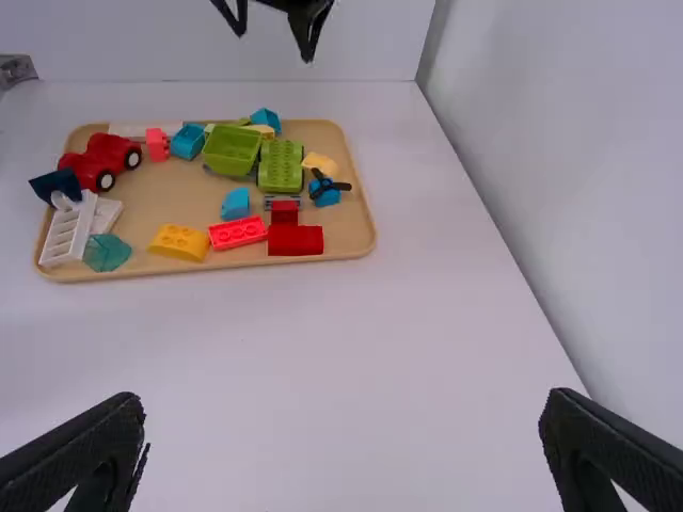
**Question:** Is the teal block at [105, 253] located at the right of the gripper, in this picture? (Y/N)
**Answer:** N

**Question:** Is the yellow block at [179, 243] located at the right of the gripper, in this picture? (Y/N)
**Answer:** N

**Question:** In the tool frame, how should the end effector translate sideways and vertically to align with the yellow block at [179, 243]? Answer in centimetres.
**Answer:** left 18.2 cm, then down 11.1 cm

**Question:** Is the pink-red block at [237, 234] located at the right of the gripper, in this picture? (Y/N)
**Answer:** N

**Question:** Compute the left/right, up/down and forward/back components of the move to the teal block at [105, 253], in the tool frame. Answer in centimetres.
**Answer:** left 25.7 cm, then down 11.4 cm, then forward 33.3 cm

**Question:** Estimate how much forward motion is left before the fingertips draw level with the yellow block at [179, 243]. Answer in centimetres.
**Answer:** about 35.0 cm

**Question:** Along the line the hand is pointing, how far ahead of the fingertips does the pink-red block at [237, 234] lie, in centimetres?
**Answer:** about 38.4 cm

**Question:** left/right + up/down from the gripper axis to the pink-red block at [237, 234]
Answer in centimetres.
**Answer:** left 12.6 cm, then down 11.3 cm

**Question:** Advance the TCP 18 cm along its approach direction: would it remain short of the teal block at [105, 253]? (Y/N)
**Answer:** Y

